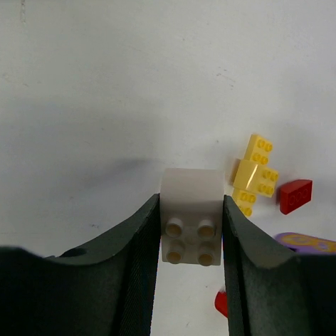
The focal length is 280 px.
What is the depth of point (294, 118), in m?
0.369
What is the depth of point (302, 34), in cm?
34.2
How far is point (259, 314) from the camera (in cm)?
6.0
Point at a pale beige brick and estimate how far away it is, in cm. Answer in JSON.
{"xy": [189, 211], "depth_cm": 13.2}
